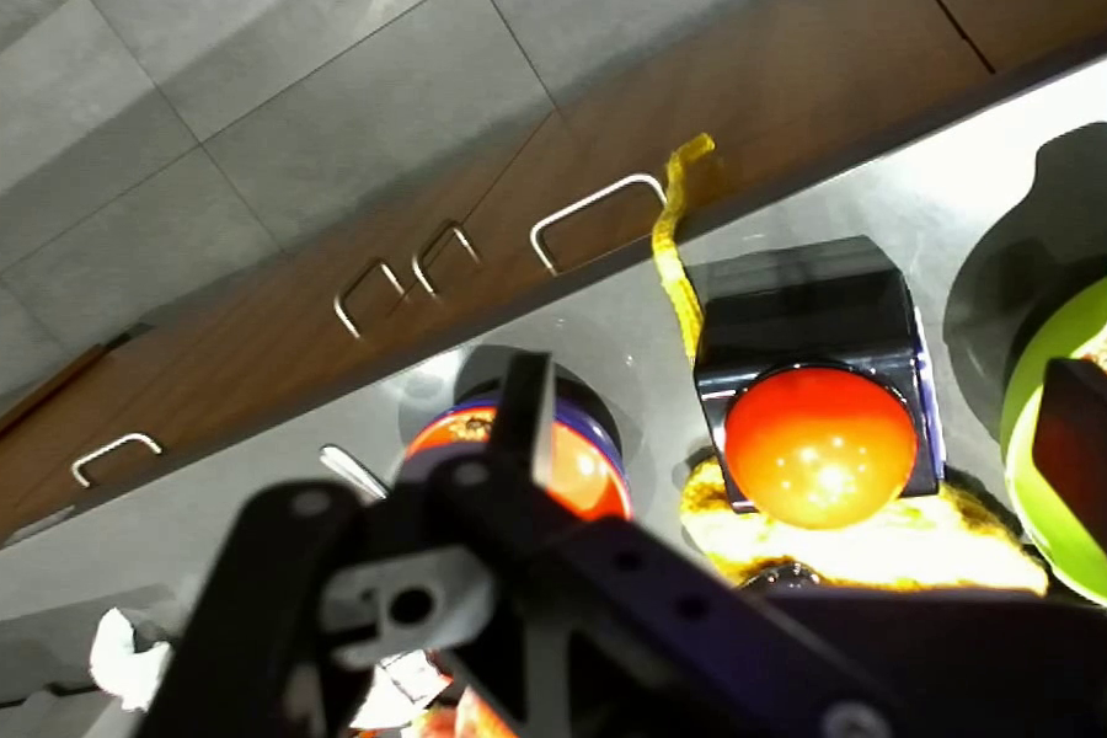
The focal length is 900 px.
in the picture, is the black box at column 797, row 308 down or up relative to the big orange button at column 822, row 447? Up
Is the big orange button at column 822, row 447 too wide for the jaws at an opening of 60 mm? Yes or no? Yes
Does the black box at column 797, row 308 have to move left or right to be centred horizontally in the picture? Left
